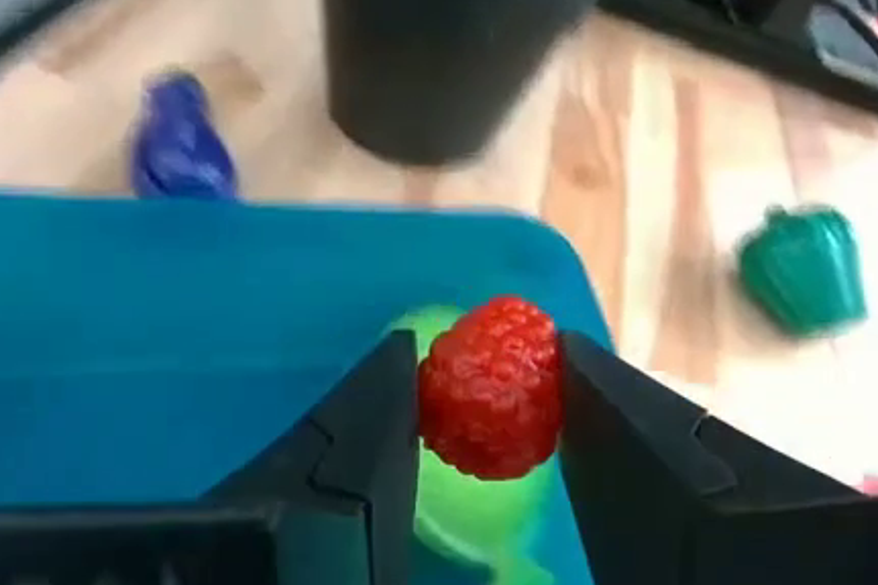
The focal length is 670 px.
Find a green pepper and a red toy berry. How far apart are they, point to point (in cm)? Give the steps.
Green pepper: pixel (801, 266), depth: about 26.6 cm
Red toy berry: pixel (491, 355), depth: about 9.6 cm
Offset in the image plane: about 14.0 cm
Depth offset = 26.6 - 9.6 = 17.0 cm
Total distance = sqrt(offset in the image plane^2 + depth offset^2) = sqrt(14.0^2 + 17.0^2) = 22.0 cm
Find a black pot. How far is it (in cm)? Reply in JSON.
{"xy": [441, 13], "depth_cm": 22.1}
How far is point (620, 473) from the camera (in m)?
0.077
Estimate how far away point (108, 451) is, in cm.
18.3
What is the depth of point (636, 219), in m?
0.311
